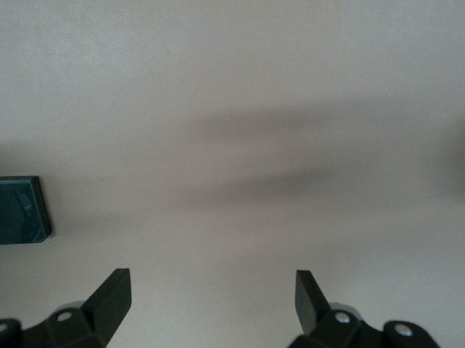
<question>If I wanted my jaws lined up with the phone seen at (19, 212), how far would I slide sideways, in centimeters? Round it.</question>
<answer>24 centimeters to the left</answer>
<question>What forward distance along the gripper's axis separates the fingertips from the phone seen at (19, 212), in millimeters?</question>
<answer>Roughly 168 millimeters</answer>
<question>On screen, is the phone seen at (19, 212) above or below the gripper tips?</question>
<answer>Above</answer>
